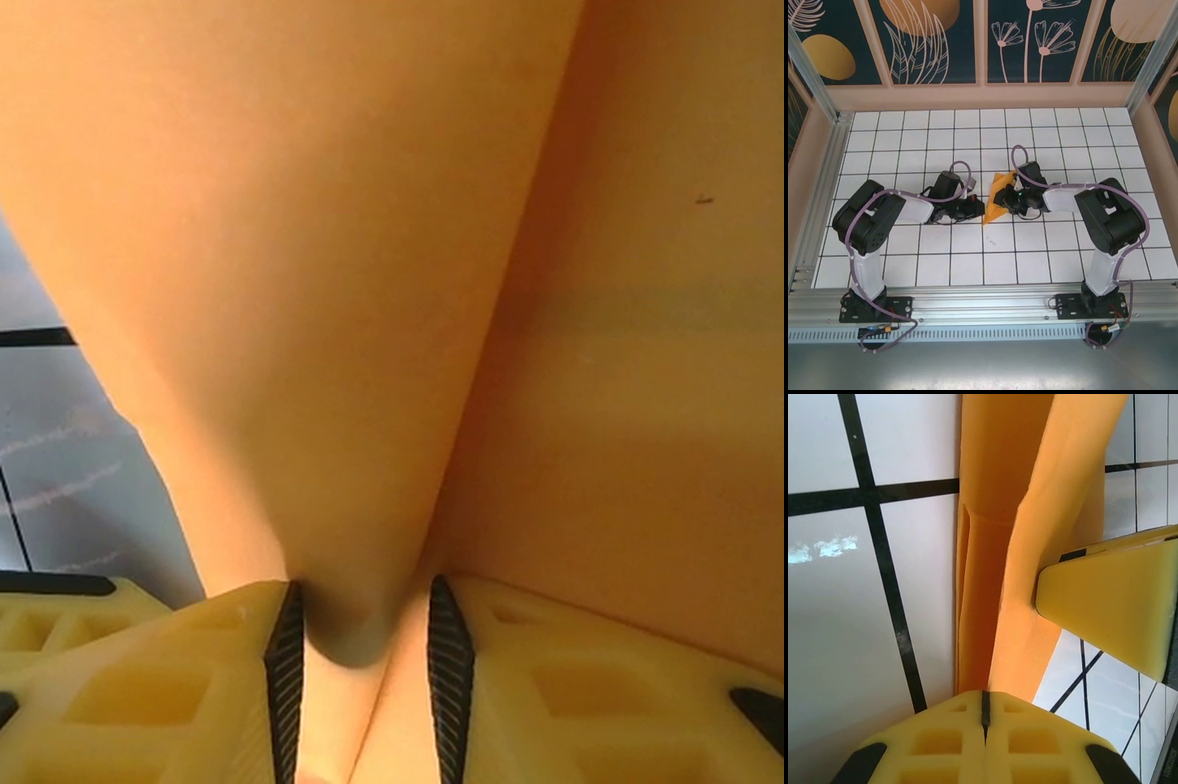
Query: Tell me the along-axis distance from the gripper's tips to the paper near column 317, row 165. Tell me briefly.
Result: About 0.5 cm.
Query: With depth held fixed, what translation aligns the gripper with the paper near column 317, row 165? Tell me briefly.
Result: 0.6 cm left and 5.5 cm up, roughly.
